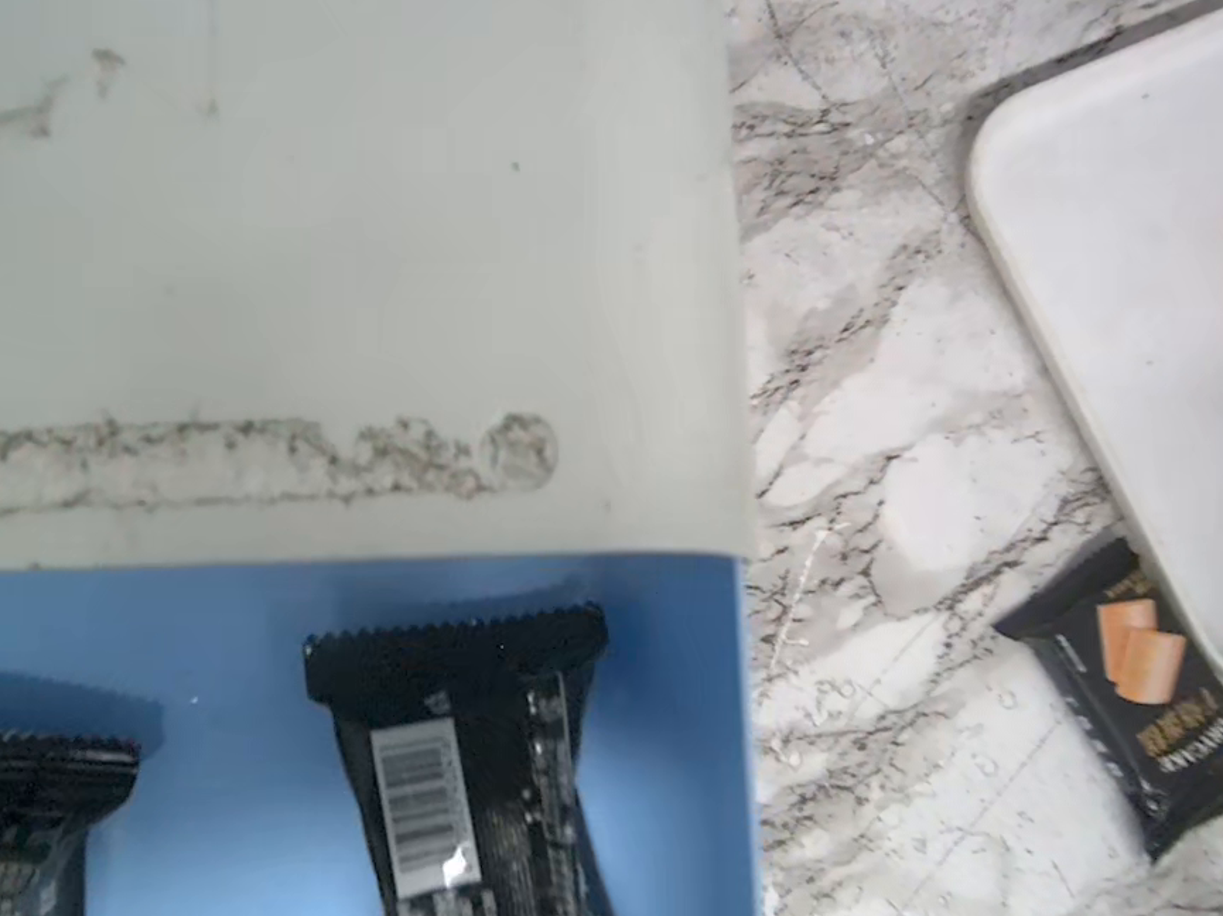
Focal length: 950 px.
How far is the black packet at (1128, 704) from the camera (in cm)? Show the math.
True size ≈ 4.5 cm
Opposite edges: (1088, 732), (1202, 656)
Size in pixels = √((1202 − 1088)² + (732 − 656)²) = 137 px
Distance = focal length × true size ÷ size in pixels = 950 × 4.5 ÷ 137 = 31.2 cm
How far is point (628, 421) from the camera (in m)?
0.12
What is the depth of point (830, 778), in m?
0.32
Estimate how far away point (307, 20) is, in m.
0.13
